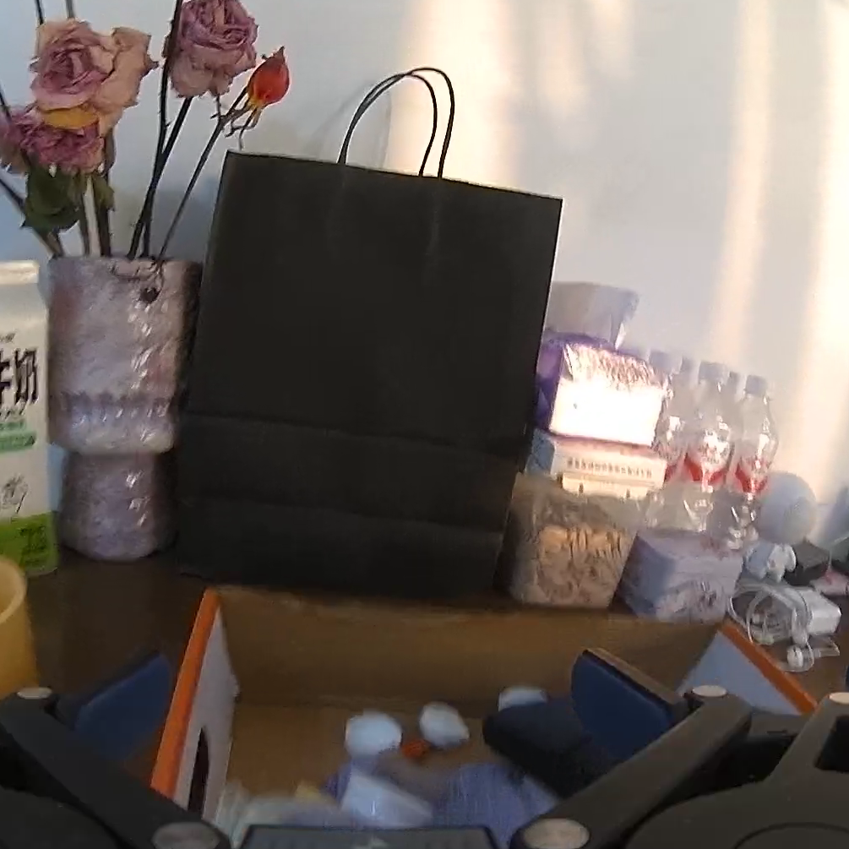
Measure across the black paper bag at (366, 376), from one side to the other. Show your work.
Physical size ≈ 25.7 cm
Edge pixels: (191, 353), (533, 399)
Size in the image = sqrt((533 - 191)^2 + (399 - 353)^2) = 345 px
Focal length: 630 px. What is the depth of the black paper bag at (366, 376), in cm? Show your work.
Distance from the camera = focal length * physical size / size in the image = 630 * 25.7 / 345 = 46.9 cm
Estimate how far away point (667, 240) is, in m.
0.543
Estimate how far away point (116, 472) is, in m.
0.471
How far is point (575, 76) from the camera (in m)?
0.482
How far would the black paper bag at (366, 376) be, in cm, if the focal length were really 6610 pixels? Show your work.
Distance from the camera = focal length * physical size / size in the image = 6610 * 25.7 / 345 = 492.4 cm
